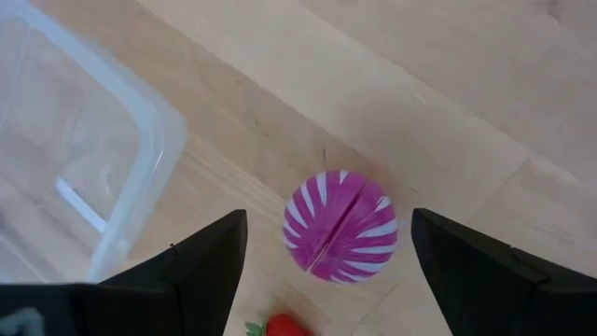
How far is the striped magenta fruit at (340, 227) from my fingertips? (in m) 0.024
